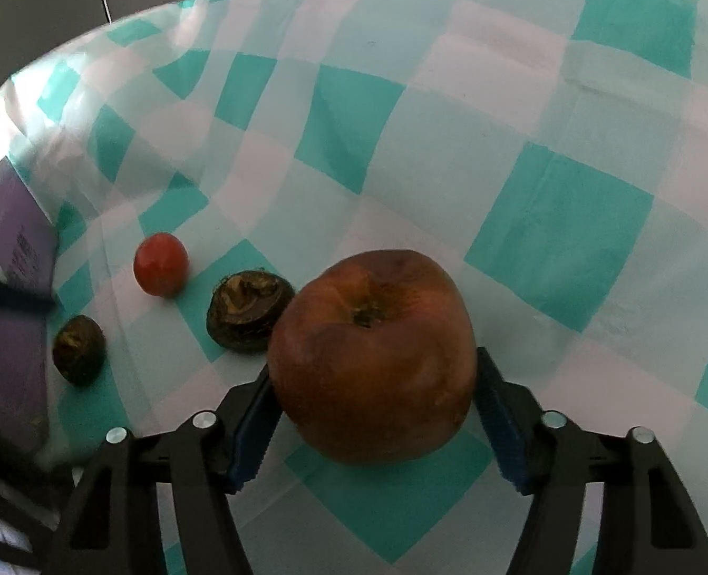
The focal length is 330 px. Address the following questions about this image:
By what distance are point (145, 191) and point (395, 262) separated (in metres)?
0.242

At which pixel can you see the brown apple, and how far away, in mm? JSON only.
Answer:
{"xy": [371, 363], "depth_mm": 73}

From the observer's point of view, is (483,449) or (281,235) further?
(281,235)

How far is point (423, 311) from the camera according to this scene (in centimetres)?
8.3

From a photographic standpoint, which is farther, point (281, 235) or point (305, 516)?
point (281, 235)

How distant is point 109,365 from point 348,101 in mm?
190

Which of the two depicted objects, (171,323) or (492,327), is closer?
(492,327)

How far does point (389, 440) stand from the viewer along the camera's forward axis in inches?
2.92

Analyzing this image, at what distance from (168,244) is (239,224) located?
0.048 m

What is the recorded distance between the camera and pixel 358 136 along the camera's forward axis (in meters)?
0.142

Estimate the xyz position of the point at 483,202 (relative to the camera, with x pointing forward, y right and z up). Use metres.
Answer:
(0.113, 0.049, 0.032)

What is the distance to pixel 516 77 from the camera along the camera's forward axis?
9.7 cm

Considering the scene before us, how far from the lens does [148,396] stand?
127mm

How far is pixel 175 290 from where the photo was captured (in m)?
0.159

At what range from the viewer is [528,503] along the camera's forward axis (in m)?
0.082

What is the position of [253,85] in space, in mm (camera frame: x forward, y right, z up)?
(184, -72, 137)

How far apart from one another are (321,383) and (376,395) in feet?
0.043

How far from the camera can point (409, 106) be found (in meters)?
0.125
